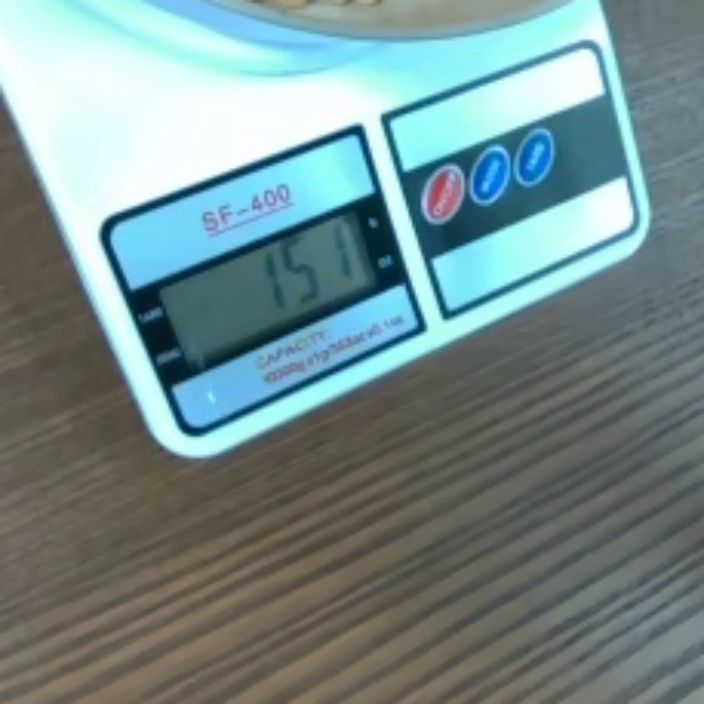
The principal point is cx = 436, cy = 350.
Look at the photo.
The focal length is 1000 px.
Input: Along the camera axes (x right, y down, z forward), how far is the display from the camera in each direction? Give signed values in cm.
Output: (-4.4, -1.2, 23.9)
